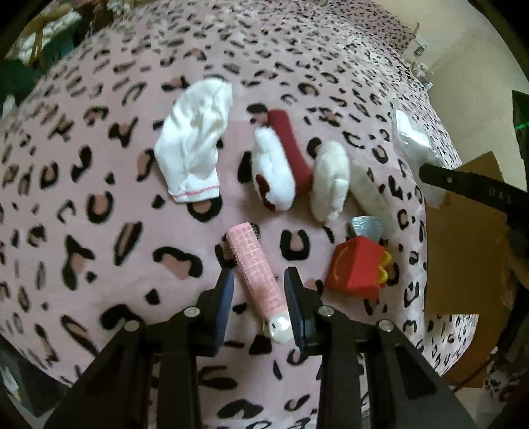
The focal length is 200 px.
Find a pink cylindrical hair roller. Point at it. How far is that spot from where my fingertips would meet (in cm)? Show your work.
Where the fingertips would meet: pixel (259, 274), depth: about 13.1 cm
Pink cylindrical hair roller: pixel (256, 269), depth: about 17.0 cm
Ahead = object depth - fingertip depth = 17.0 - 13.1 = 3.9 cm
Right of the fingertips: about -0.3 cm
Down from the fingertips: about 0.6 cm
Total distance = sqrt(ahead^2 + right^2 + down^2) = sqrt(3.9^2 + (-0.3)^2 + 0.6^2) = 4.0 cm
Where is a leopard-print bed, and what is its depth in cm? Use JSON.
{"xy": [99, 231], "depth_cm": 14.9}
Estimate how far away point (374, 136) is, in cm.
28.1
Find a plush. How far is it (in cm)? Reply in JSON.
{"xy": [276, 172], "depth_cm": 17.0}
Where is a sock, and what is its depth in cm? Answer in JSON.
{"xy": [193, 145], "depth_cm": 15.6}
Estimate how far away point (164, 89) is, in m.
0.199
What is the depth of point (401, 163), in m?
0.285
